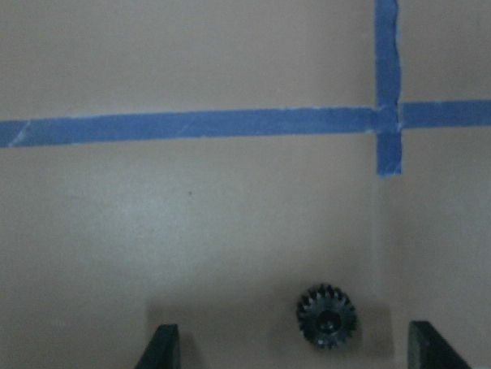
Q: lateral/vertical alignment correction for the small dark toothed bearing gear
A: 1.2 cm right and 1.4 cm up, roughly.
